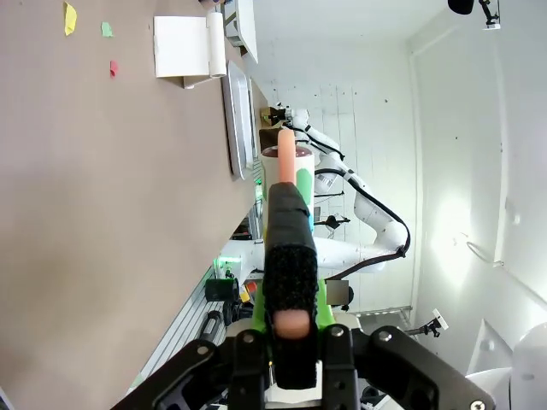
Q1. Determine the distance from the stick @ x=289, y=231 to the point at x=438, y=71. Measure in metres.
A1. 3.95

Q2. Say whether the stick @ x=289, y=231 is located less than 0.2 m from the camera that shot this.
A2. Yep

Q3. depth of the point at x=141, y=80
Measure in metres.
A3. 0.36

